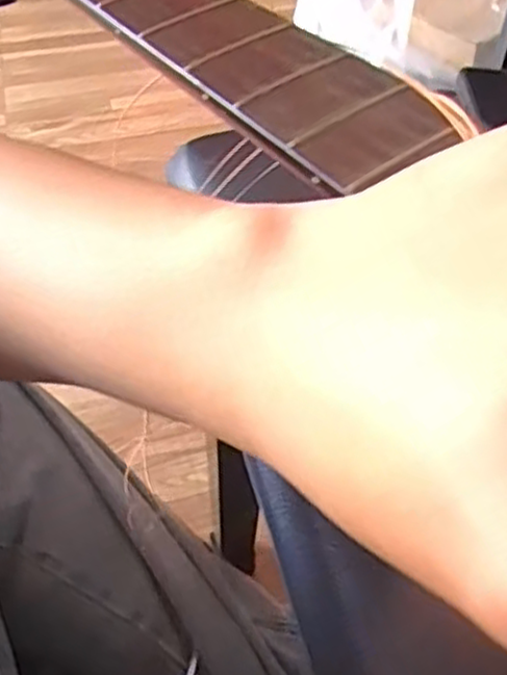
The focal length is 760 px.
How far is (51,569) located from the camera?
0.57 m

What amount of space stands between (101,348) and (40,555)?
16.85 inches

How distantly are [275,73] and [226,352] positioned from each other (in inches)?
4.53

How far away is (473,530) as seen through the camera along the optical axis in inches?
4.18

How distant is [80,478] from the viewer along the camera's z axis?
0.60m

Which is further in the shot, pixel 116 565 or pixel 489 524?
pixel 116 565

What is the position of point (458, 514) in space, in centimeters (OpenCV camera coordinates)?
(2.8, 2.4, 10.9)

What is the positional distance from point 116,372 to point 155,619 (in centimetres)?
45.3

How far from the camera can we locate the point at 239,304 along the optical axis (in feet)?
0.54

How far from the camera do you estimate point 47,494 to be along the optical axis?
23.00 inches

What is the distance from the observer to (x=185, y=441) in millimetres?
815

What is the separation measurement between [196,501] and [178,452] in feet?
0.19

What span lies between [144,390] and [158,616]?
1.486 ft

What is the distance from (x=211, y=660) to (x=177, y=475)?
235 millimetres

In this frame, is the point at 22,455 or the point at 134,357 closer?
the point at 134,357

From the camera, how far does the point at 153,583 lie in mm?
591

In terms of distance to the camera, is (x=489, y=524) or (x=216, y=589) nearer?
(x=489, y=524)

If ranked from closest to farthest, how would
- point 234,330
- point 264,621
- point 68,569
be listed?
point 234,330 < point 68,569 < point 264,621

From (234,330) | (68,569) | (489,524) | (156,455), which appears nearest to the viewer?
(489,524)

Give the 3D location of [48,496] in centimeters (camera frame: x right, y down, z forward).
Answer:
(-15.1, 11.6, 58.3)

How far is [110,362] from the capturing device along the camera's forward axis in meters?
0.19

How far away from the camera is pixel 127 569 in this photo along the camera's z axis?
0.58m

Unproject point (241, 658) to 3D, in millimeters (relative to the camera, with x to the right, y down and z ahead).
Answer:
(-9, 238, 601)
